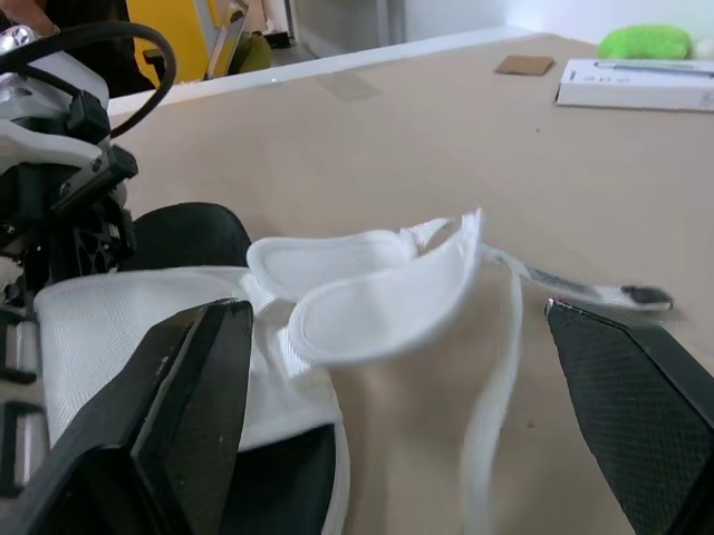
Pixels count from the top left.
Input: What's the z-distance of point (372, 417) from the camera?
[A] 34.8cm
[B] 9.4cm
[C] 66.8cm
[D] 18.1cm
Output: D
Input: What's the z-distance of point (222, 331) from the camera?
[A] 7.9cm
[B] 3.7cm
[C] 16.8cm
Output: A
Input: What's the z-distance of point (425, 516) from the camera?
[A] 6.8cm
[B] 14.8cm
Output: B
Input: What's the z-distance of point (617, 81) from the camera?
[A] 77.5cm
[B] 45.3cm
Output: B
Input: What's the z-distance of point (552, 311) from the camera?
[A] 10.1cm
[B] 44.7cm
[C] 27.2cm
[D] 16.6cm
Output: A
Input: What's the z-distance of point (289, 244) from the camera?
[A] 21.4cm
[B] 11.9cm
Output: A
